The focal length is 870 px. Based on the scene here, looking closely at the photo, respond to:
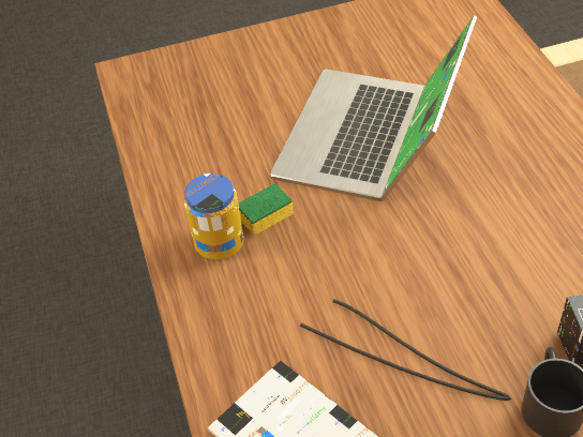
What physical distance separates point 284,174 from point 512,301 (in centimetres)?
48.0

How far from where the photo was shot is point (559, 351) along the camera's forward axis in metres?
1.340

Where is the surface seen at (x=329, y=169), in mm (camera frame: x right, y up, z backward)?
(71, 91, -1621)

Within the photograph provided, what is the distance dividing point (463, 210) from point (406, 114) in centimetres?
26.4

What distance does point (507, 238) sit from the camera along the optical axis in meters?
1.498

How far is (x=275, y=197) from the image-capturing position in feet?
5.084

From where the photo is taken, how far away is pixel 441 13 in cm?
194.7

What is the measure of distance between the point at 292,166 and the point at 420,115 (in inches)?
10.08

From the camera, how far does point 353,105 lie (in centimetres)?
173.8

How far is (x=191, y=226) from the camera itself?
147.0cm

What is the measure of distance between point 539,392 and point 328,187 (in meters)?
0.530

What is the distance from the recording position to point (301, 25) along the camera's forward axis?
195.3 centimetres

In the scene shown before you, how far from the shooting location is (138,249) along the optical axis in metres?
2.359

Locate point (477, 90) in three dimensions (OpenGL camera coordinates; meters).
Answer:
(0.376, 0.259, -1.763)

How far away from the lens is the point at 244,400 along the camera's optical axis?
1309 mm

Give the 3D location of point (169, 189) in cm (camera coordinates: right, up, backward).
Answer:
(-22.8, 5.5, -163.4)
